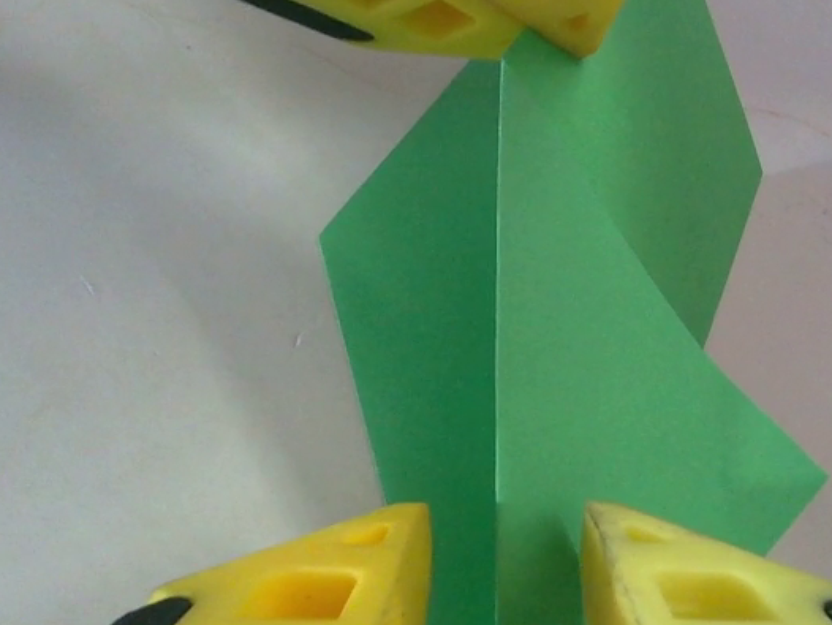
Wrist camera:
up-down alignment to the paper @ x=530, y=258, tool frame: up: 0.03 meters
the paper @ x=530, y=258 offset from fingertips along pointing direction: 0.03 meters
